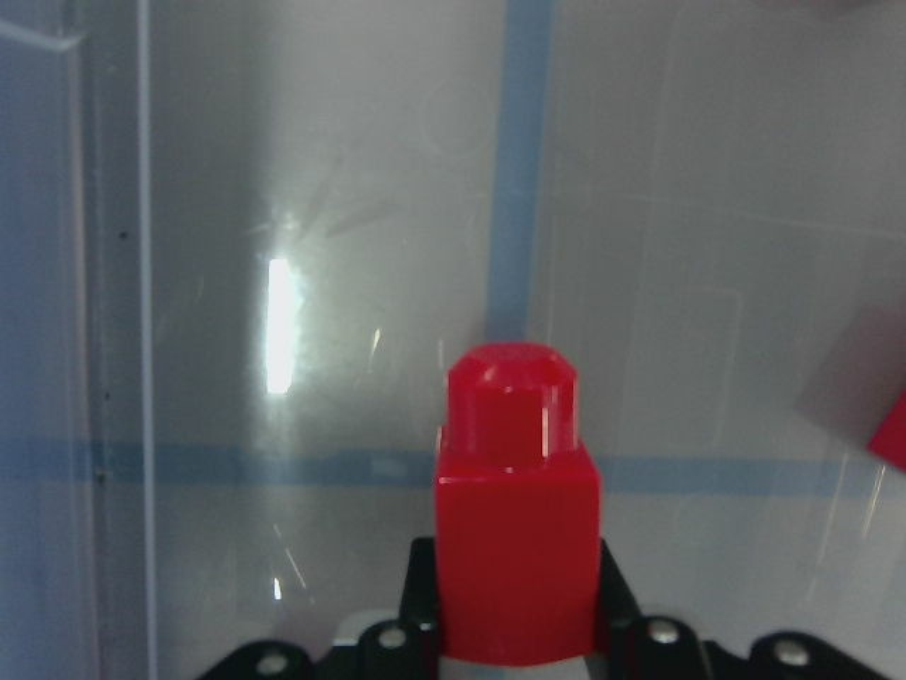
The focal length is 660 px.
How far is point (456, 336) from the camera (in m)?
0.172
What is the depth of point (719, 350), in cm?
17.6
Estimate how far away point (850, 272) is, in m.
0.171
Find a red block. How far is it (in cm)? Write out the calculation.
Pixel: (517, 485)
Edge pixels: (436, 504), (598, 504)
Size in the image = 598 - 436 = 162 px
Actual size ~ 3.2 cm
Distance from the camera = focal length * actual size / size in the image = 660 * 3.2 / 162 = 13.0 cm
